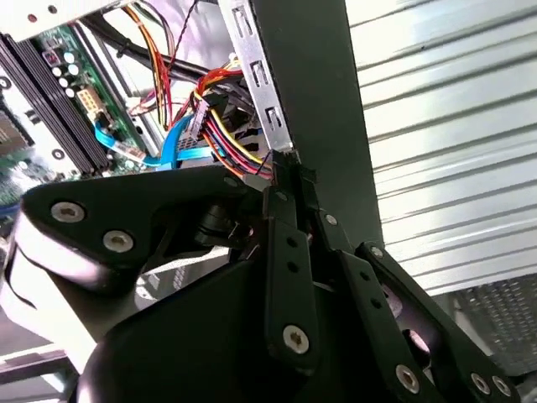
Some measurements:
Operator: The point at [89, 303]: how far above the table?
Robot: About 27.9 centimeters
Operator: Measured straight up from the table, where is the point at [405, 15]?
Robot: About 0.0 centimeters
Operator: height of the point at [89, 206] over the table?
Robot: About 26.2 centimeters
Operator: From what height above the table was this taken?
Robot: About 32.4 centimeters
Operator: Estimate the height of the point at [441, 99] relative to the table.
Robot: About 0.0 centimeters
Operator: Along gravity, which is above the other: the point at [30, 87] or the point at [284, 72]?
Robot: The point at [284, 72]
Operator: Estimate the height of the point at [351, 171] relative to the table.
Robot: About 17.2 centimeters
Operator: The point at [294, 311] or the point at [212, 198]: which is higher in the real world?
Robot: The point at [294, 311]
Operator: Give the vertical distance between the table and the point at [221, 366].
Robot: About 29.1 centimeters
